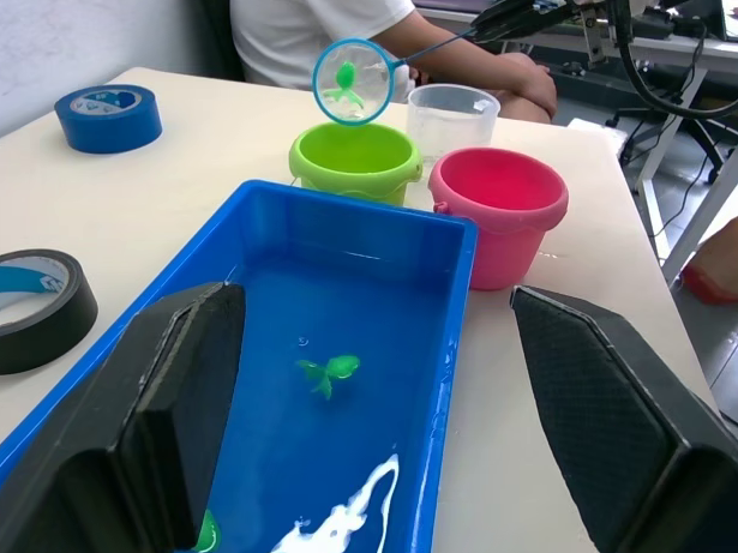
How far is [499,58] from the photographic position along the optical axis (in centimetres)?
93.0

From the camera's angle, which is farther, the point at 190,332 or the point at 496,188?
the point at 496,188

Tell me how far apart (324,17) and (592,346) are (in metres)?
0.915

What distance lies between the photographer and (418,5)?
1115mm

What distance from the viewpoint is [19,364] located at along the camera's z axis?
11.50 inches

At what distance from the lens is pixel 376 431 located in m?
0.267

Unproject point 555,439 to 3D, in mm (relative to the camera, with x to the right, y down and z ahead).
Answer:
(32, 28, 82)

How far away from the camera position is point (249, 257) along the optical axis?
378mm

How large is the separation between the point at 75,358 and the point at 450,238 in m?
0.268

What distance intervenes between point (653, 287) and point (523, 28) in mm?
247

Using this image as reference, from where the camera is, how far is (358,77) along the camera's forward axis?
0.392 m

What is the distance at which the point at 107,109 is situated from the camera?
0.579m

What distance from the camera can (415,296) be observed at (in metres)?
0.364

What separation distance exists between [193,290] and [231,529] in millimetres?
188

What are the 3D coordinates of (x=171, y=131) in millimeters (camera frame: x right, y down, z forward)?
(-255, -186, 596)

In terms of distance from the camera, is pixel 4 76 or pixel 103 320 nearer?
pixel 103 320

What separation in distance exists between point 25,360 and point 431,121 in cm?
39.8

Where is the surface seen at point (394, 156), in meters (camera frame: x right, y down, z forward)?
(0.022, -0.107, 0.420)

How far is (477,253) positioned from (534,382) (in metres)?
0.273

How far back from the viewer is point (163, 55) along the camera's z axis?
83.7 centimetres

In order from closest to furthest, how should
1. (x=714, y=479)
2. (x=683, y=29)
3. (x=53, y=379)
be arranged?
(x=714, y=479), (x=53, y=379), (x=683, y=29)

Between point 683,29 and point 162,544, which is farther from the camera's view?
point 683,29

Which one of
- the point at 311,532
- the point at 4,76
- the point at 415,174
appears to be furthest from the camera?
the point at 4,76
